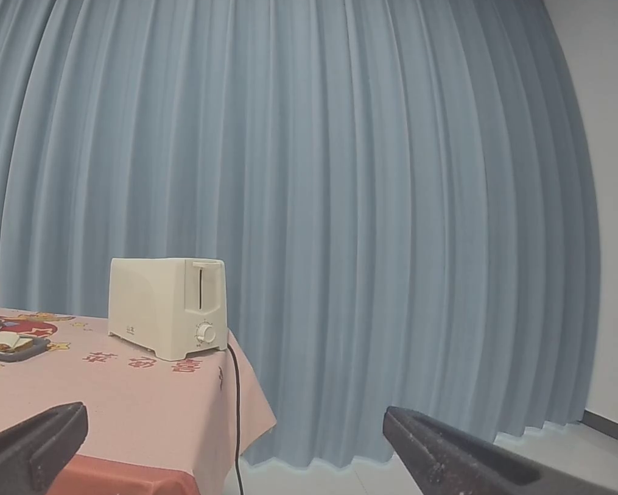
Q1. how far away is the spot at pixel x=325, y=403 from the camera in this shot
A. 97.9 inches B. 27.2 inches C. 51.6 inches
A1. C

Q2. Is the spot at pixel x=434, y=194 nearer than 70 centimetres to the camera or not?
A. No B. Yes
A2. A

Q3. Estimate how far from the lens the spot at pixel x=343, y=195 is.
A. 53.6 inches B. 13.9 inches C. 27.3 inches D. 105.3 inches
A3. A

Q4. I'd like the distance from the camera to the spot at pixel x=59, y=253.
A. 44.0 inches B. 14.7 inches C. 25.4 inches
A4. A

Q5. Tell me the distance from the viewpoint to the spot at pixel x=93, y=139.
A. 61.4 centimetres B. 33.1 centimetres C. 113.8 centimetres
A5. C

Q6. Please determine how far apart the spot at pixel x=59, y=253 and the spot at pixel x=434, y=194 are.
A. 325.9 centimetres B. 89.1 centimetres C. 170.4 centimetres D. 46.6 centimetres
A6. C

